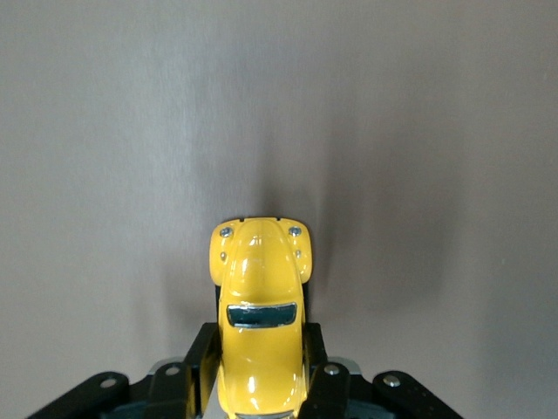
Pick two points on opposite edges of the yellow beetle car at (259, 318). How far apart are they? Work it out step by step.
True size ≈ 3.7 cm
Edges: (218, 318), (304, 318)
Size in the image = 304 − 218 = 86 px
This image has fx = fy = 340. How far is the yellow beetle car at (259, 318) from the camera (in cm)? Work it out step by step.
Distance from the camera = focal length × true size / size in the image = 340 × 3.7 / 86 = 14.6 cm
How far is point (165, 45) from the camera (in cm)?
15.3
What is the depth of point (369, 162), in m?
0.166
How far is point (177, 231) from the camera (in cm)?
16.6
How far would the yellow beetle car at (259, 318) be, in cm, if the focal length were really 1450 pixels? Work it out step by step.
Distance from the camera = focal length × true size / size in the image = 1450 × 3.7 / 86 = 62.4 cm
